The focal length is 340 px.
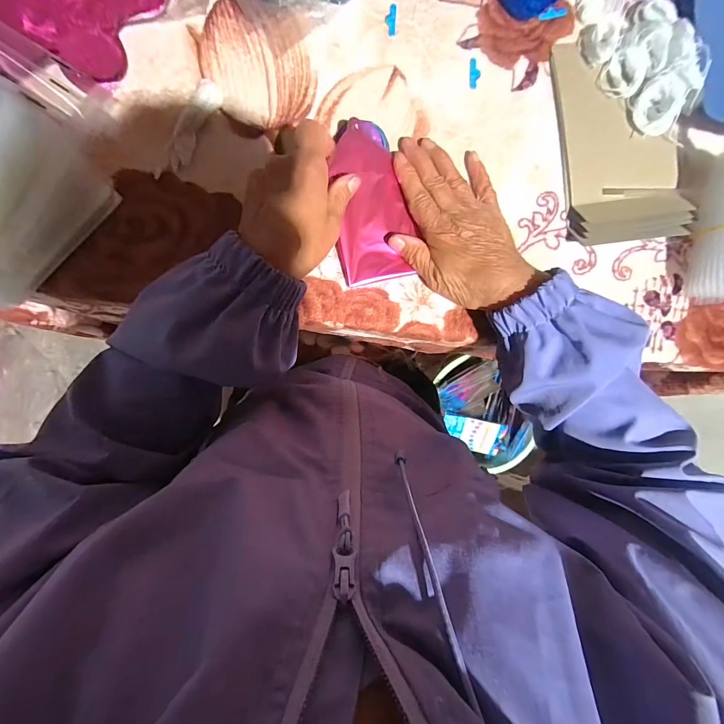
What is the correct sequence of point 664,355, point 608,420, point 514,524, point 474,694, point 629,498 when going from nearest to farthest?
point 474,694
point 514,524
point 629,498
point 608,420
point 664,355

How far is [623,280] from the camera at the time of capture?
346 millimetres

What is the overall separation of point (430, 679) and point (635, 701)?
9.0 cm

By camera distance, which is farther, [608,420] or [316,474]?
[608,420]

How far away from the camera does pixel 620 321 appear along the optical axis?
0.869 feet

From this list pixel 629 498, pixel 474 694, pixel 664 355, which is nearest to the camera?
pixel 474 694

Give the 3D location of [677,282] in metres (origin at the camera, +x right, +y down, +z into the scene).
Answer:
(0.319, -0.080, 0.347)

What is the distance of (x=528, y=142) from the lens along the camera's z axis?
1.086ft

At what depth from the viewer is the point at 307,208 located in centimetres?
24.1

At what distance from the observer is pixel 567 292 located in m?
0.274

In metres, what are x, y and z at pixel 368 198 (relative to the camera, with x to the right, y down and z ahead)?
(0.006, -0.146, 0.307)

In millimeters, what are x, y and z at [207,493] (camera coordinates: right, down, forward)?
(-79, 67, 176)

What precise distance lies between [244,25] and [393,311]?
285mm

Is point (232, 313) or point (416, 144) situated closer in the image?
point (232, 313)

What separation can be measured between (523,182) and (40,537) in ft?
1.464

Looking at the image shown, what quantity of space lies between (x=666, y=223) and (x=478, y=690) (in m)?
0.406

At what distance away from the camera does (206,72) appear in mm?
302

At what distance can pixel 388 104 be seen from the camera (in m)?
0.320

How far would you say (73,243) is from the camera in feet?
0.960

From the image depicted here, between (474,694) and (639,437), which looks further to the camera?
(639,437)

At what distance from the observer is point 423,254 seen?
0.306 meters

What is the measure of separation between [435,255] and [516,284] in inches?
2.86

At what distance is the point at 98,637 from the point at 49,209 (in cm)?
31.1
